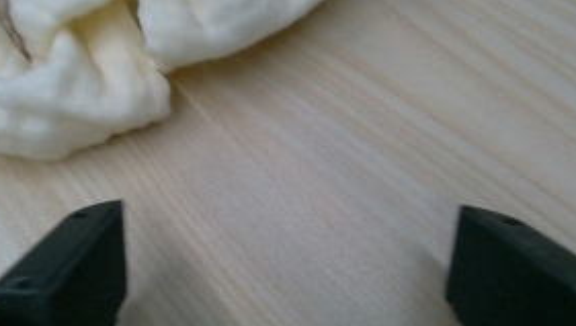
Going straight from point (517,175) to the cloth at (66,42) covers 12.0 cm.
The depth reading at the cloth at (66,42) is 10.7 cm.
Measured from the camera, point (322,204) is 11.6 cm away.
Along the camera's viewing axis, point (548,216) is 11.7 cm out.
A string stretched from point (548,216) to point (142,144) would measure 10.8 cm.
